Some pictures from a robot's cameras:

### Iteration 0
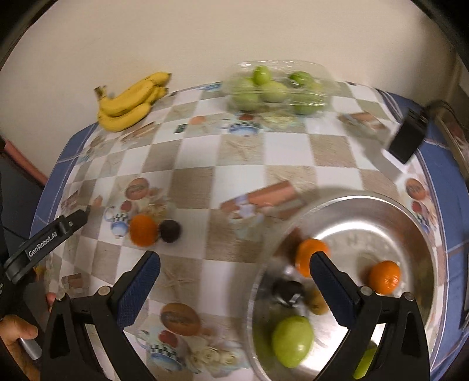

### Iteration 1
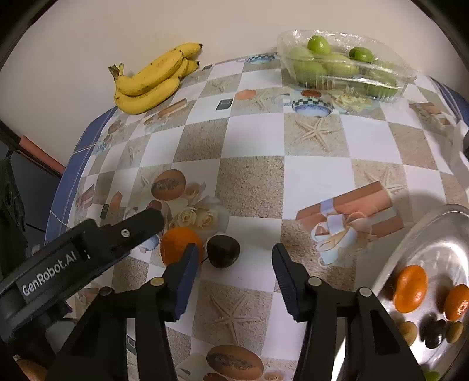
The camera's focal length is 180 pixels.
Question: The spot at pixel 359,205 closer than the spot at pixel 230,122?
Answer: Yes

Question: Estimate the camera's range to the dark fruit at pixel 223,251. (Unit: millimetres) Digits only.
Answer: 136

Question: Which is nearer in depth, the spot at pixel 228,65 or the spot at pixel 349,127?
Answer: spot at pixel 349,127

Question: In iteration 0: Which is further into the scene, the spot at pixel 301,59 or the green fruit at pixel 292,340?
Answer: spot at pixel 301,59

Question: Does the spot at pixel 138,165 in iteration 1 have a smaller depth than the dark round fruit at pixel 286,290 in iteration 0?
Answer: No

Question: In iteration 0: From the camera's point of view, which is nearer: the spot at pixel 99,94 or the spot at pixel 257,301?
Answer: spot at pixel 257,301

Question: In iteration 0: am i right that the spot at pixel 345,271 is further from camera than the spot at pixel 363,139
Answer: No

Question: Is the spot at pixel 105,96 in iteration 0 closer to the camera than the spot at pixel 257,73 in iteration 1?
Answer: No

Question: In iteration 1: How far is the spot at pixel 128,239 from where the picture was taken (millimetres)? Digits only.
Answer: 92

